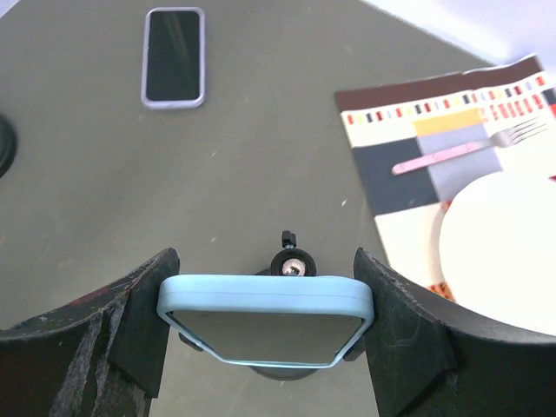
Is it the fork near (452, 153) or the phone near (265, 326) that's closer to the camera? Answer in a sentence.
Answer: From the camera's viewpoint, the closer of the fork near (452, 153) and the phone near (265, 326) is the phone.
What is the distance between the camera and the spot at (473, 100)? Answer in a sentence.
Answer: Along the camera's viewing axis, the spot at (473, 100) is 46.3cm out.
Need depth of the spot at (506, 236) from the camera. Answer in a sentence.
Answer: The camera is separated from the spot at (506, 236) by 39.3cm.
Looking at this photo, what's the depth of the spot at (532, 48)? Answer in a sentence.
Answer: The distance between the lens and the spot at (532, 48) is 47.4cm.
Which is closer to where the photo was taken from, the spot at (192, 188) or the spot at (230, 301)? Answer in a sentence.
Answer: When the spot at (192, 188) and the spot at (230, 301) are compared by distance to the camera, the closer is the spot at (230, 301).
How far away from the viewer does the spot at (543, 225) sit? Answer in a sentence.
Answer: Seen from the camera, the spot at (543, 225) lies at a depth of 39.5cm.
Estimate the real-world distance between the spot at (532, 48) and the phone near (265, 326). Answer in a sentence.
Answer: Taking depth into account, the spot at (532, 48) and the phone near (265, 326) are 57.0cm apart.
